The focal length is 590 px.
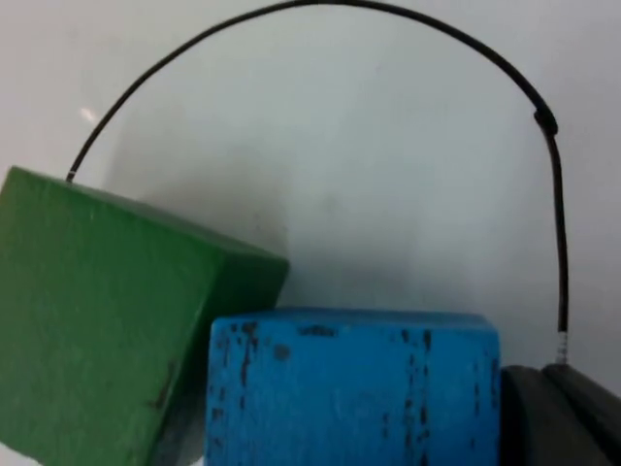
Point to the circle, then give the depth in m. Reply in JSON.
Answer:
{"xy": [558, 243], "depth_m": 0.146}

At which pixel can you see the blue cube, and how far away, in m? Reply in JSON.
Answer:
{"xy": [354, 388], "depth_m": 0.101}

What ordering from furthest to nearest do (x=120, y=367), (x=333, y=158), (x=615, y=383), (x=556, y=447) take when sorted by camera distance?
(x=333, y=158) > (x=615, y=383) > (x=120, y=367) > (x=556, y=447)

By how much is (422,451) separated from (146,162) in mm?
115

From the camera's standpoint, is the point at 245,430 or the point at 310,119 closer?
the point at 245,430

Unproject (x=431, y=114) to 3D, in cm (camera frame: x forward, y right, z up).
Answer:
(15.6, 3.2, 3.6)

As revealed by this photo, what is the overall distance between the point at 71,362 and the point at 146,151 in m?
0.076

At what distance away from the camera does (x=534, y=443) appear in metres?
0.089

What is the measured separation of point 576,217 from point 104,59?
0.140 metres

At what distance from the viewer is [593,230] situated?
0.145 metres

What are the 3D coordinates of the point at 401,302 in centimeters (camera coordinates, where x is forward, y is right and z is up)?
(15.2, 2.4, -1.4)

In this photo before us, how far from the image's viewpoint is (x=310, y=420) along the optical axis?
10.1 centimetres

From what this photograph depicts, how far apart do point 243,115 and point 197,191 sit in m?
0.025

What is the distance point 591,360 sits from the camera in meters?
0.142

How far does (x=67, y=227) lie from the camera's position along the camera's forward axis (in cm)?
11.7

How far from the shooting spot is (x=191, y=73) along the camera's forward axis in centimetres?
17.2

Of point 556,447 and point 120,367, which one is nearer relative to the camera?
point 556,447

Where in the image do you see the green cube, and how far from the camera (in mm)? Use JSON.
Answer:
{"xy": [107, 311], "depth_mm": 114}

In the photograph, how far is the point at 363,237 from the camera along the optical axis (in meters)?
0.156

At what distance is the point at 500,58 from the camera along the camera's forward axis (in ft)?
0.502
